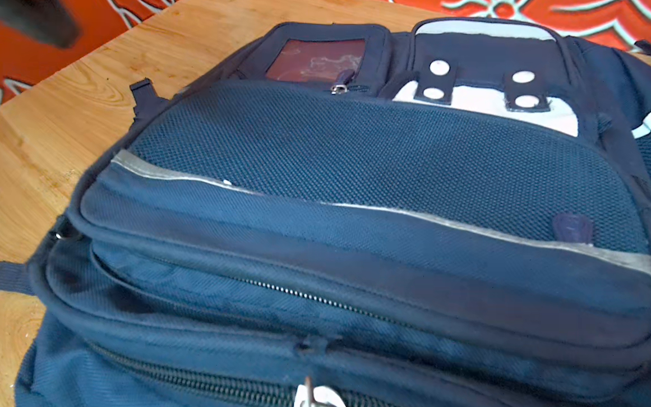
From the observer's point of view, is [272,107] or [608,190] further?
[272,107]

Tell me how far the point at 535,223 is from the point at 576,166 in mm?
46

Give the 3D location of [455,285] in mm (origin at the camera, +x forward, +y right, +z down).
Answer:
(131, 45, 27)

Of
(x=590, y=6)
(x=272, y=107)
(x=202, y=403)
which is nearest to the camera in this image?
(x=202, y=403)

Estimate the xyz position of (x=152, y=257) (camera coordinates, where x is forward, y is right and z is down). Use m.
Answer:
(0.142, -0.067, 0.020)

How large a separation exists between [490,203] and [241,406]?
0.408 ft

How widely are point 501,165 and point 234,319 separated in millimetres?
136

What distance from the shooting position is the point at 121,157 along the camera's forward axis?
18.2cm

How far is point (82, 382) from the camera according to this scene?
138 mm

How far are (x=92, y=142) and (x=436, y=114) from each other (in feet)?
1.282

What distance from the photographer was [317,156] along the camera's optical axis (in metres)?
0.180

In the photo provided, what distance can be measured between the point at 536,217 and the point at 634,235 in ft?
0.121

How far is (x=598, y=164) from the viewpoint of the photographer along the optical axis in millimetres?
183

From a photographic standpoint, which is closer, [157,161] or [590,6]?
[157,161]

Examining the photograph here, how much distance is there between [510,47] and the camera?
0.301 m

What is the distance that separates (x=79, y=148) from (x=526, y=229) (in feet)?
1.479

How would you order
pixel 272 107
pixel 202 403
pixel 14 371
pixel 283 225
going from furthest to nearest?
pixel 14 371 > pixel 272 107 > pixel 283 225 > pixel 202 403

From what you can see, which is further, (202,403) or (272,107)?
(272,107)

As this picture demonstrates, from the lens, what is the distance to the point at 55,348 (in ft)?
0.466

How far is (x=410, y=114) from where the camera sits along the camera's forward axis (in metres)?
0.208

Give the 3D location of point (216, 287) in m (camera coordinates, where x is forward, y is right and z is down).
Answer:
(0.137, -0.041, 0.030)

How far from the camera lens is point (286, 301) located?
0.130 m

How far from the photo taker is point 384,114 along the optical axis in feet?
0.689
